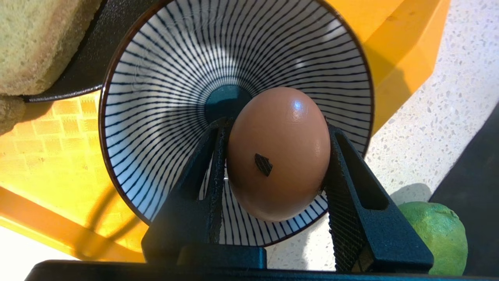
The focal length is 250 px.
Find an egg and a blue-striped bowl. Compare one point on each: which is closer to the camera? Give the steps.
Egg: at (278, 154), depth ~ 8.9 cm
Blue-striped bowl: at (163, 98), depth ~ 11.4 cm
Depths: 8.9 < 11.4
Closer: egg
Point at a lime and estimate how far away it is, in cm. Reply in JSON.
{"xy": [438, 234], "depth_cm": 18.4}
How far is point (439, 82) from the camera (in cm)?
20.0
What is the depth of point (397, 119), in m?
0.201
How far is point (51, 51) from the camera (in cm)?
10.3
